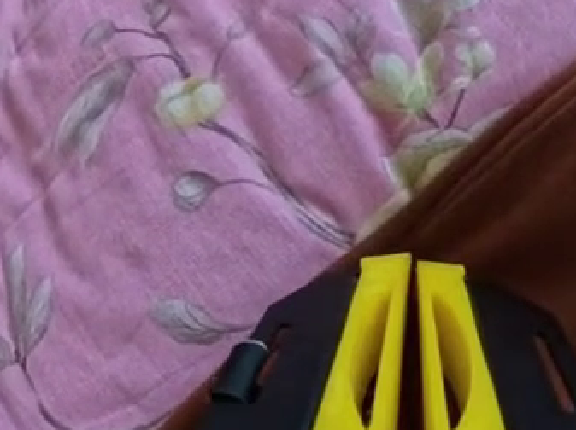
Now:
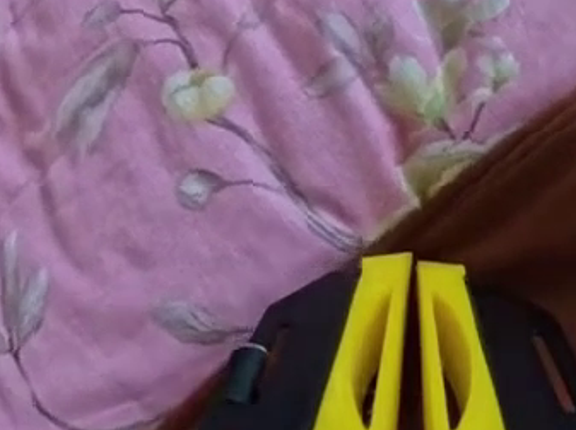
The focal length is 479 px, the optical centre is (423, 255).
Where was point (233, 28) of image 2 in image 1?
[222, 38]
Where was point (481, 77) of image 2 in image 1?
[459, 67]
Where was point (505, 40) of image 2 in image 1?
[480, 29]
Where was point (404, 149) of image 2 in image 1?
[389, 141]
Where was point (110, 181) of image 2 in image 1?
[107, 189]
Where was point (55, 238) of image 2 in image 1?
[58, 248]
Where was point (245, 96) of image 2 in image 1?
[234, 101]
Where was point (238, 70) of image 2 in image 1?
[227, 77]
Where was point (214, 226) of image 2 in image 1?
[208, 225]
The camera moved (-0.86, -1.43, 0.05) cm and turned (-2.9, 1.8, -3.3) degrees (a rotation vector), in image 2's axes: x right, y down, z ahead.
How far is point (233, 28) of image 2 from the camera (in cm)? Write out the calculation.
In image 1: (222, 38)
Lens distortion: too large to triangulate
Depth: about 18.0 cm
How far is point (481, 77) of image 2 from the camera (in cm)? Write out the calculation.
In image 1: (459, 67)
Lens distortion: too large to triangulate
Depth: about 17.7 cm
